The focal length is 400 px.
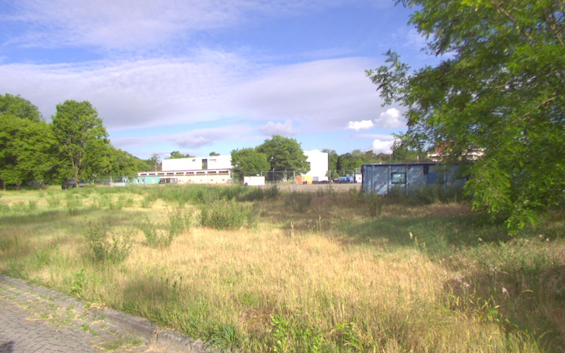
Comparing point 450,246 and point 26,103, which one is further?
point 26,103

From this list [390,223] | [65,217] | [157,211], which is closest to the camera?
[390,223]

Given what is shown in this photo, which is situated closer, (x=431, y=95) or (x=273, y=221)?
(x=431, y=95)

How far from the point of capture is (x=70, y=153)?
50193 millimetres

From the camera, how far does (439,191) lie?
14002 mm

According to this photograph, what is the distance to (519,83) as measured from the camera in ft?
24.5

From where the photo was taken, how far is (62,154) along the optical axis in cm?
5068

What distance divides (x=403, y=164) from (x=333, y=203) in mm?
3480

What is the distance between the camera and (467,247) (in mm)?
6997

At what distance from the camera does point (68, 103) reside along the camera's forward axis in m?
48.4

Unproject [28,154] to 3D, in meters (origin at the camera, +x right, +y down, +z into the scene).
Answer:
(-35.17, -2.89, 53.24)

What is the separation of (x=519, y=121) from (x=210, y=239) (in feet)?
21.4

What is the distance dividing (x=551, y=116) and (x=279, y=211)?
32.7 feet

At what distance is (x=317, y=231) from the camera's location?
10013 mm

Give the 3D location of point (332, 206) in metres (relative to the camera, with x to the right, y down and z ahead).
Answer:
(2.02, 1.20, 16.25)

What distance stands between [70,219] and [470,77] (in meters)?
14.9

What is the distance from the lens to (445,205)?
1373cm

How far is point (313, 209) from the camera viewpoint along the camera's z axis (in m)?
15.3

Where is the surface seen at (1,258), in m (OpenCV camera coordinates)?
(-5.41, 1.53, 7.39)

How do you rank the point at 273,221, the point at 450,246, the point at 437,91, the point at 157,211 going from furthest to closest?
1. the point at 157,211
2. the point at 273,221
3. the point at 437,91
4. the point at 450,246

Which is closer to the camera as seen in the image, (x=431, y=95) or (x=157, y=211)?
(x=431, y=95)

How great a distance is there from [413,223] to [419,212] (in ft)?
8.56

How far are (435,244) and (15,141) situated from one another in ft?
211
